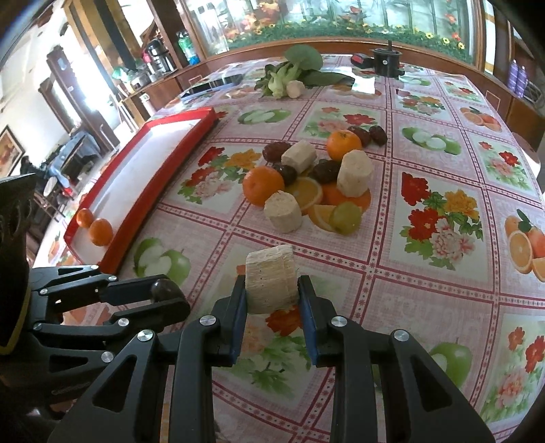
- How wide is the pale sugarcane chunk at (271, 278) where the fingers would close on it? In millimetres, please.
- Maybe 27 mm.
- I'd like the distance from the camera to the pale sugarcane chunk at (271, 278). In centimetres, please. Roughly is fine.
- The depth is 10 cm.
